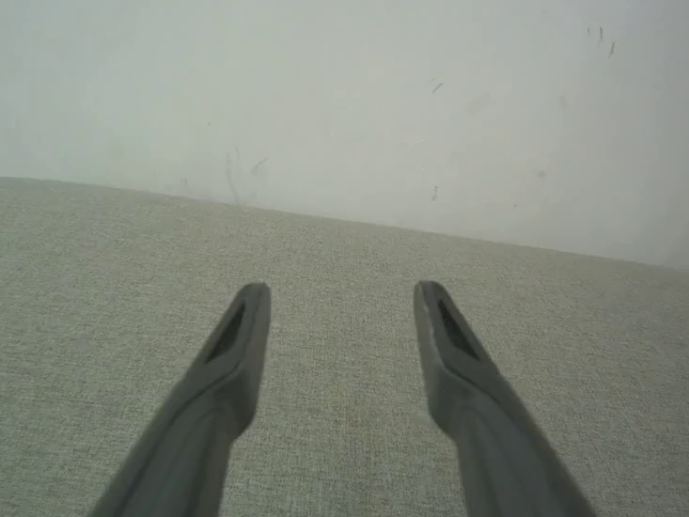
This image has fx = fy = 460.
please estimate depth for the point at (9, 98)
Tell me briefly.
Answer: The depth of the point at (9, 98) is 21.9 in.
please estimate depth for the point at (150, 80)
Tell me briefly.
Answer: The depth of the point at (150, 80) is 21.0 in.
please estimate depth for the point at (99, 391)
Tell me briefly.
Answer: The depth of the point at (99, 391) is 9.5 in.
please estimate depth for the point at (94, 434)
Tell me briefly.
Answer: The depth of the point at (94, 434) is 8.7 in.
